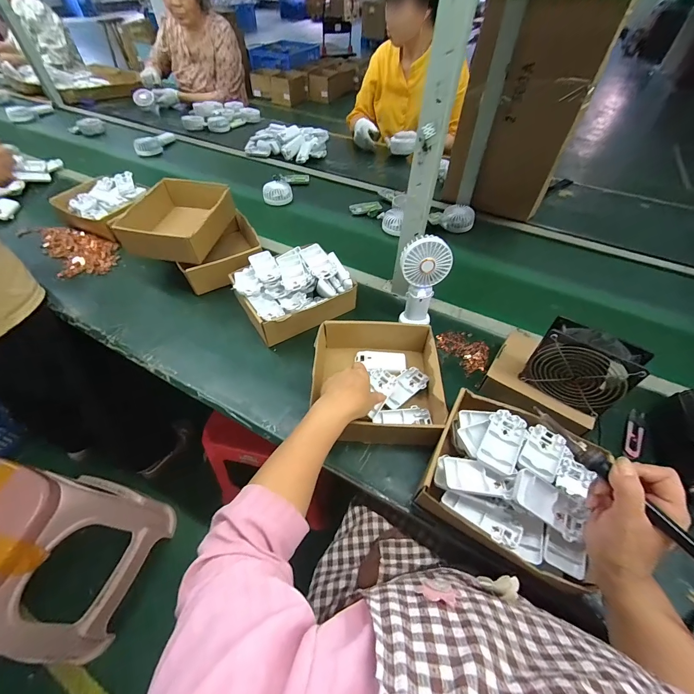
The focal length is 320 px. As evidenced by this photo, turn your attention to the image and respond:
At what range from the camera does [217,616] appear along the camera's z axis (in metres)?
0.232

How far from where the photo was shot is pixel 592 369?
16.97 inches

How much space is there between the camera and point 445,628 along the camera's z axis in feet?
0.774

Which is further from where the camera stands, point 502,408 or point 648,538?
point 502,408

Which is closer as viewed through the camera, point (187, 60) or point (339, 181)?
point (339, 181)

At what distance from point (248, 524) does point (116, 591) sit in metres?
0.895

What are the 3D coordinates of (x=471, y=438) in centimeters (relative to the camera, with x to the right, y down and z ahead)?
(17.5, 12.9, 44.9)

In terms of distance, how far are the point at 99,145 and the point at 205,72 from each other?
724 mm

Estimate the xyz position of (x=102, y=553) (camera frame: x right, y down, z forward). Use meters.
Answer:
(-0.749, 0.633, 0.974)

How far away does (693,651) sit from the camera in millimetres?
285

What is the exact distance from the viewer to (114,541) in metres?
1.006

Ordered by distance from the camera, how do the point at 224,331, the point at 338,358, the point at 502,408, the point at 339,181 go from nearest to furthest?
the point at 502,408, the point at 338,358, the point at 224,331, the point at 339,181

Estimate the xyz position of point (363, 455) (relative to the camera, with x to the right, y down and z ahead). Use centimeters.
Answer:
(2.6, 16.9, 49.6)

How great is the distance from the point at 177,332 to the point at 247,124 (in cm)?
134.2

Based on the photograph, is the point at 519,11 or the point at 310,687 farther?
the point at 519,11

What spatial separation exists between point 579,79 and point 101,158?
5.116 ft

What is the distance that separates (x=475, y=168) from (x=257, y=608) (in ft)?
3.399

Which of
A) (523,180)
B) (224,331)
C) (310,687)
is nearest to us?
(310,687)

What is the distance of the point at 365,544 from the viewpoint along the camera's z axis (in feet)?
1.504

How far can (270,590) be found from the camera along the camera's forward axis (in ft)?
0.834

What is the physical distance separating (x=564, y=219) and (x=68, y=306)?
148.0 cm

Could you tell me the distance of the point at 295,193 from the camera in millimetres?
1055

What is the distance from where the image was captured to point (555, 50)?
73.1cm
